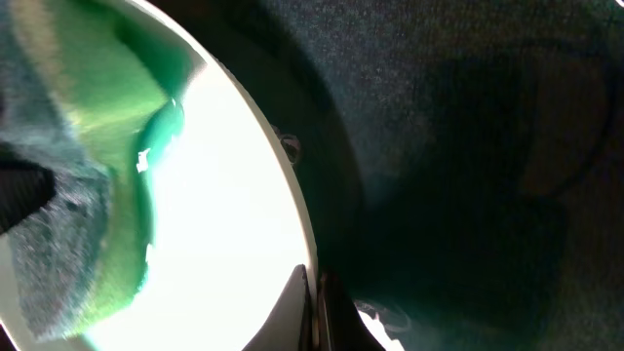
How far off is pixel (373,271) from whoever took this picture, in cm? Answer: 9.7 cm
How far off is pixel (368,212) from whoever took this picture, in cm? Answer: 9.4 cm
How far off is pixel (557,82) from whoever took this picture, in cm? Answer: 6.9 cm
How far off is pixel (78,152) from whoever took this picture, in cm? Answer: 10.8 cm
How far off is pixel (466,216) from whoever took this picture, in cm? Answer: 8.3 cm
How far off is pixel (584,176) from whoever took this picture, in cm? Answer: 7.1 cm
